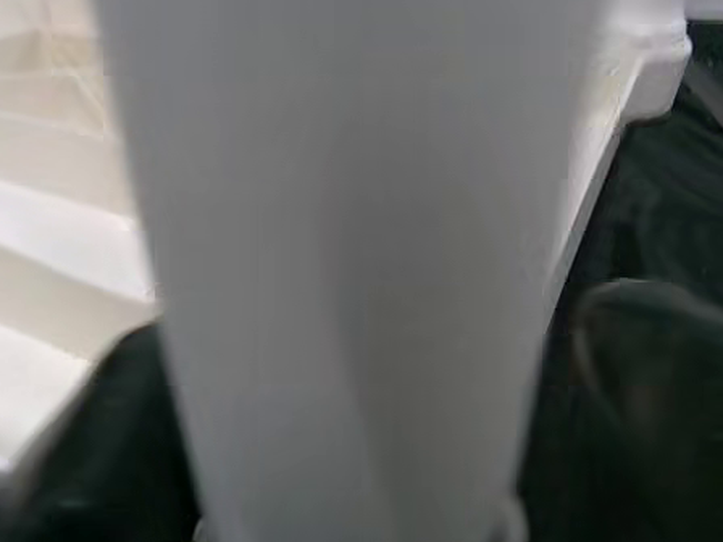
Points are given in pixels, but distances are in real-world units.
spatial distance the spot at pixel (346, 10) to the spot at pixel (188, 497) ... 0.049 m
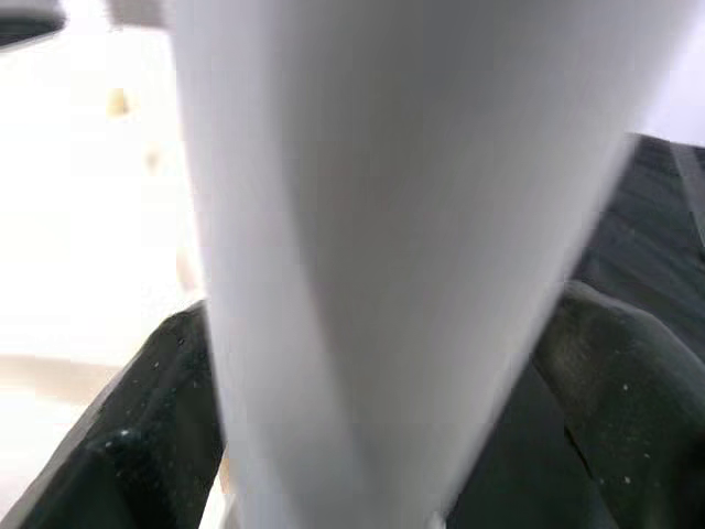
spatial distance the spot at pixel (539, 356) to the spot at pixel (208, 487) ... 0.064 m
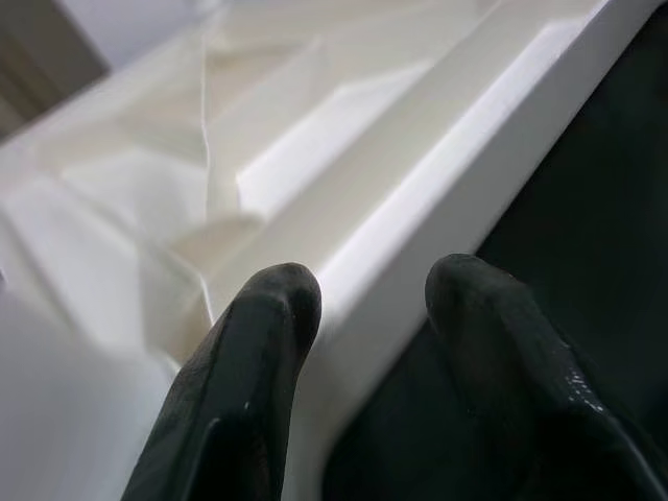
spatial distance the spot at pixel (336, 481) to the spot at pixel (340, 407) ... 0.020 m
